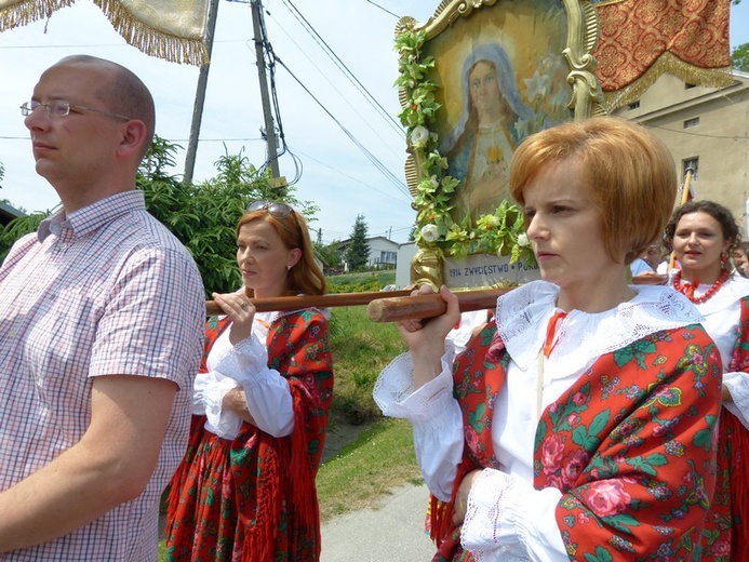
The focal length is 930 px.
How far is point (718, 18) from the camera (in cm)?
181.8
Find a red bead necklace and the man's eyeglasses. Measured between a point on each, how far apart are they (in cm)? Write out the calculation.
Red bead necklace: pixel (696, 283), depth ≈ 238.5 cm
Man's eyeglasses: pixel (64, 109), depth ≈ 135.0 cm
Difference across the image ≈ 130.5 cm
Depth difference = 238.5 - 135.0 = 103.5 cm
Straight-line distance = √(difference across the image² + depth difference²) = √(130.5² + 103.5²) = 166.6 cm
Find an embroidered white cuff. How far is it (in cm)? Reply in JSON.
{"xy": [511, 520], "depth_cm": 131.9}
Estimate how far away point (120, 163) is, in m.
1.40
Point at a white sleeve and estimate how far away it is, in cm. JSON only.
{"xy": [426, 418], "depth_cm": 144.0}
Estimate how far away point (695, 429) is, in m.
1.24
